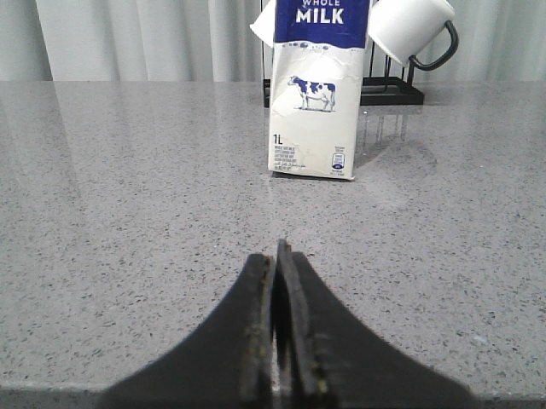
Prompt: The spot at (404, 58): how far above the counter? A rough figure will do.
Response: The spot at (404, 58) is 7 cm above the counter.

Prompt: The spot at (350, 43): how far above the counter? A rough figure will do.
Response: Measured up from the counter, the spot at (350, 43) is at 12 cm.

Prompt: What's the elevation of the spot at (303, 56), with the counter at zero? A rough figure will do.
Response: Measured up from the counter, the spot at (303, 56) is at 11 cm.

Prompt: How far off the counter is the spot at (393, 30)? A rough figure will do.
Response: Measured up from the counter, the spot at (393, 30) is at 10 cm.

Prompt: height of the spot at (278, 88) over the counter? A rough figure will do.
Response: Measured up from the counter, the spot at (278, 88) is at 8 cm.

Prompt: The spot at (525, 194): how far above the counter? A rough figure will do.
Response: Measured up from the counter, the spot at (525, 194) is at 0 cm.

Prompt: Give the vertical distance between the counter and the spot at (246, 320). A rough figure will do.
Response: The spot at (246, 320) is 10 cm above the counter.

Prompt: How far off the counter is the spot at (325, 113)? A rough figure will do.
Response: Relative to the counter, the height of the spot at (325, 113) is 6 cm.

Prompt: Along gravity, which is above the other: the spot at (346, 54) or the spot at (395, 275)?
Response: Of the spot at (346, 54) and the spot at (395, 275), the spot at (346, 54) is higher.

